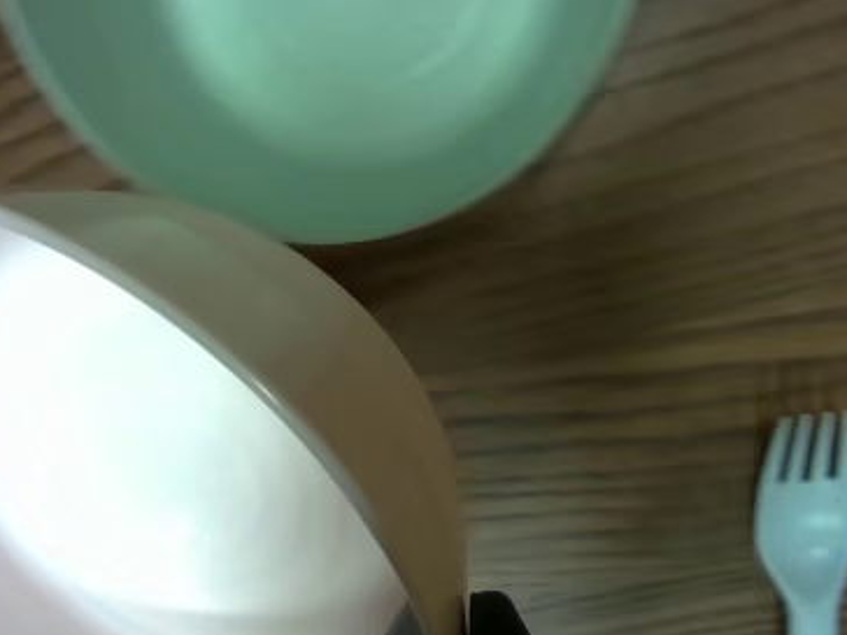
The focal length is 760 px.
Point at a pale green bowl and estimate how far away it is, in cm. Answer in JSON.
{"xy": [319, 84], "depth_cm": 18.0}
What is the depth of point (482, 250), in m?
0.189
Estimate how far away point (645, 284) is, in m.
0.187
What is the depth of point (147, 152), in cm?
14.9
